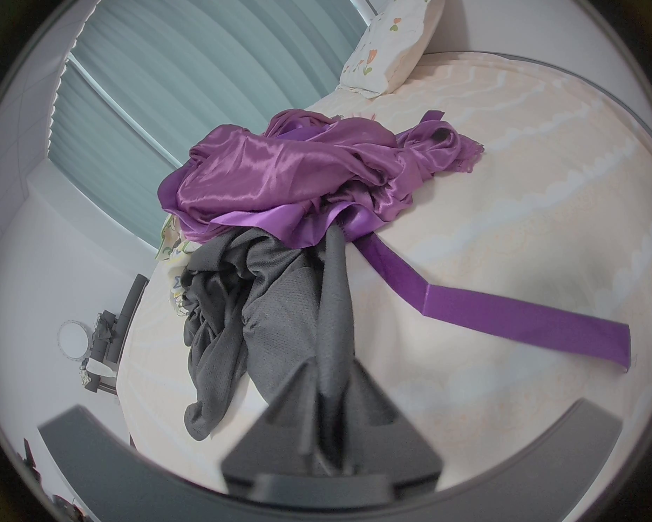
Question: In this picture, how far from the camera is point (x=205, y=370)? Reply in plain English.
Answer: Depth: 0.115 m.

Question: From where the camera stands, is point (x=246, y=293) or point (x=265, y=152) closer? Reply in plain English.
Answer: Point (x=265, y=152), it seems.

Question: What distance is there between point (x=246, y=293) and point (x=209, y=188)? Reply in plain English.
Answer: About 0.094 m.

Question: Give me the range from the camera to point (x=209, y=188). Reply in plain English.
Answer: About 0.124 m.

Question: What's the camera depth reading for point (x=256, y=320)? Reply in plain English.
Answer: 0.117 m, roughly.

Question: Point (x=219, y=412) — depth? Reply in plain English.
Answer: I'd say 0.107 m.

Question: So how far away from us is point (x=418, y=122) in this picture? Reply in plain English.
Answer: Around 0.181 m.

